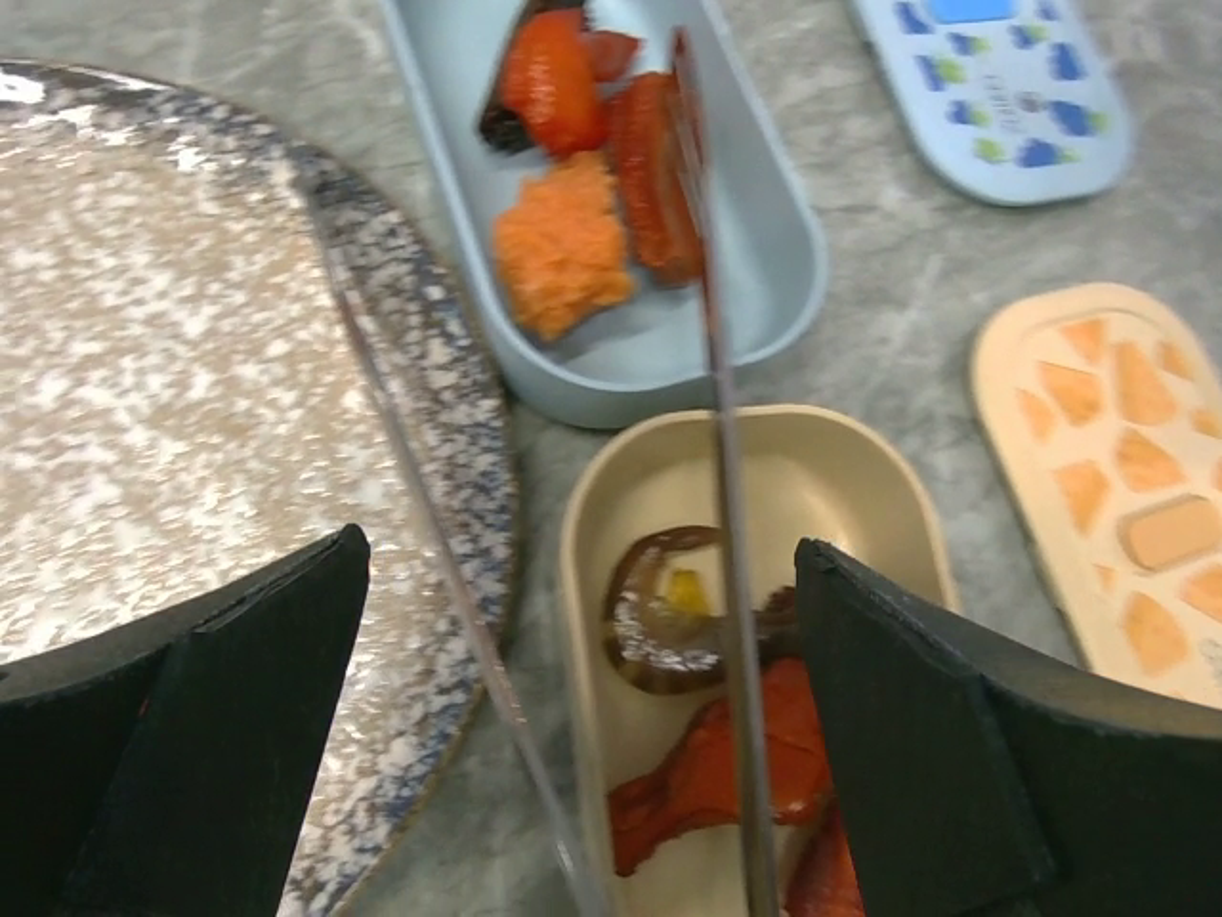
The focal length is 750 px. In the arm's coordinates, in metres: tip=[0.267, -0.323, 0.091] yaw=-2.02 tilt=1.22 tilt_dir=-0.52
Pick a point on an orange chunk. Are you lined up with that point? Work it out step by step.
Orange chunk: at (562, 239)
Spot straight below the gripper: (557, 579)
Error right in the picture ≈ -0.002 m
Error up in the picture ≈ 0.097 m
Picture right, in the arm's axes = (cos(yaw), sin(yaw)) = (cos(-2.02), sin(-2.02)) = (-0.434, -0.901)
Picture up, in the arm's axes = (-sin(yaw), cos(yaw)) = (0.901, -0.434)
Move = error right · picture right + error up · picture up = -0.002 · (-0.434, -0.901) + 0.097 · (0.901, -0.434) = (0.088, -0.040) m
New position = tip + move = (0.267, -0.323) + (0.088, -0.040) = (0.355, -0.363) m
Length of the move = √(0.088² + (-0.040)²) = 0.097 m
Lined up (within 0.02 m)? 0.097 ≥ 0.02, so no
